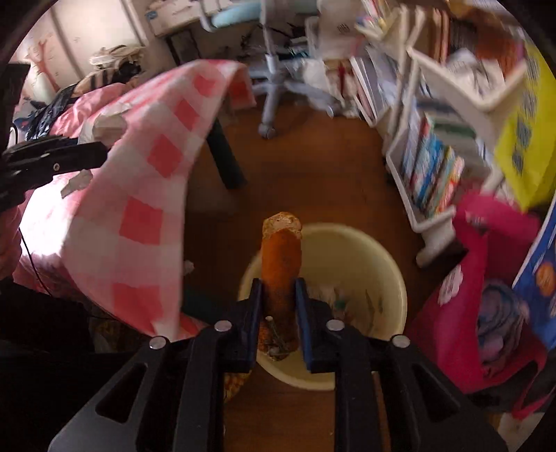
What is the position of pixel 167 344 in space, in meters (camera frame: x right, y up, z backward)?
(-0.041, -0.041, -0.064)

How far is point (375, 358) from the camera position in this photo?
64 millimetres

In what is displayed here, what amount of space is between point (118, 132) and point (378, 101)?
732mm

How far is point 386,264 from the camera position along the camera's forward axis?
26.1 cm

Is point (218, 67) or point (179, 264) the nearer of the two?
point (179, 264)

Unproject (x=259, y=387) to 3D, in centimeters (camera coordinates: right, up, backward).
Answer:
(-4.1, -34.8, -39.1)

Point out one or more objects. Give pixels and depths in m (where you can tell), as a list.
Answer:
- bin (393, 278): 0.253 m
- orange peel (281, 274): 0.110 m
- pink bag (469, 313)

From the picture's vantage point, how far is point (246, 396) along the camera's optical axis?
0.38 meters

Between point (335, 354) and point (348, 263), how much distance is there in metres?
0.27

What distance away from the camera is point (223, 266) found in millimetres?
558

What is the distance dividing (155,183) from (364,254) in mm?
298

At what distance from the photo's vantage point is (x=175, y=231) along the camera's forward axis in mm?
233

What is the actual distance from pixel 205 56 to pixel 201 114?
147.8 cm

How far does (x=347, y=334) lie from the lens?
0.235 feet

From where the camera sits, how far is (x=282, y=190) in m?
0.66

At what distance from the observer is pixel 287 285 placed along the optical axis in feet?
0.36

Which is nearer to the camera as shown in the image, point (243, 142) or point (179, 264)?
point (179, 264)

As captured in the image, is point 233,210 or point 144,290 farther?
point 233,210
